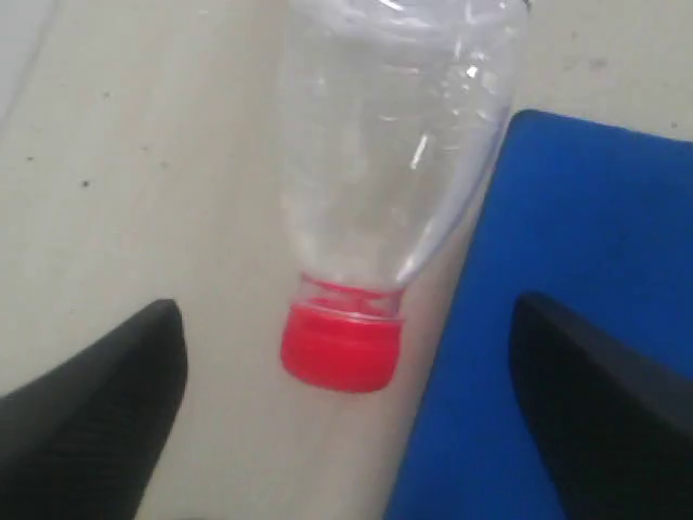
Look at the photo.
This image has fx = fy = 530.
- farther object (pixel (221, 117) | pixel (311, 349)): Pixel (221, 117).
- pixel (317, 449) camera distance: 176mm.
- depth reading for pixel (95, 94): 223mm.
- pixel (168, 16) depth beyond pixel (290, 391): 37mm.
